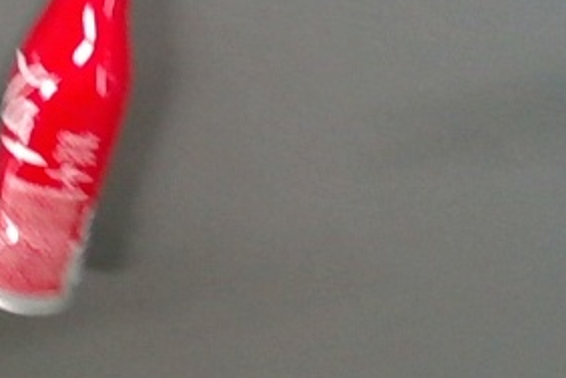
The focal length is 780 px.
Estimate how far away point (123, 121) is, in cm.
37.5
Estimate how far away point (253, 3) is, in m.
0.356
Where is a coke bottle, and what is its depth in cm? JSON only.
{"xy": [71, 77], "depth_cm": 32.4}
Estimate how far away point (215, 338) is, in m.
0.418
